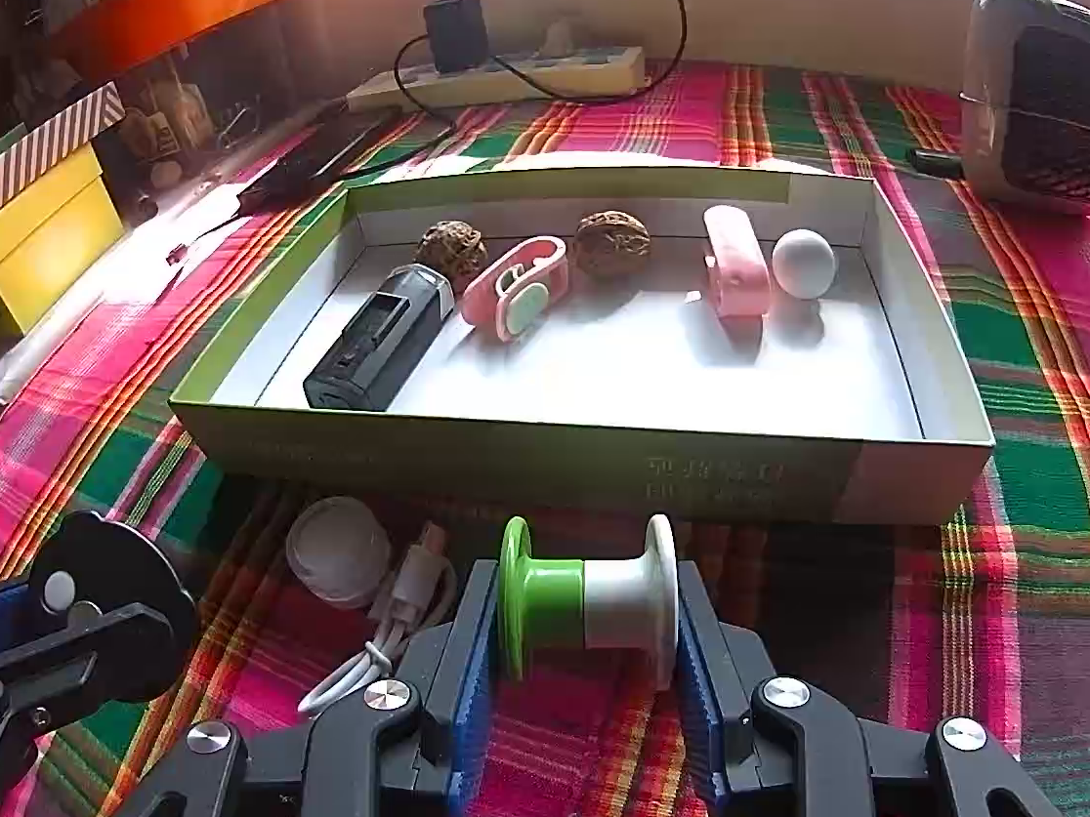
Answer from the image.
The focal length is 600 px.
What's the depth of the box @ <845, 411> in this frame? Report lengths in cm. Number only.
17.8
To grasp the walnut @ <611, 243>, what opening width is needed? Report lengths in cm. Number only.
3.0
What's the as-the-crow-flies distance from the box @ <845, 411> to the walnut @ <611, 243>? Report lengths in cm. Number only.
10.6
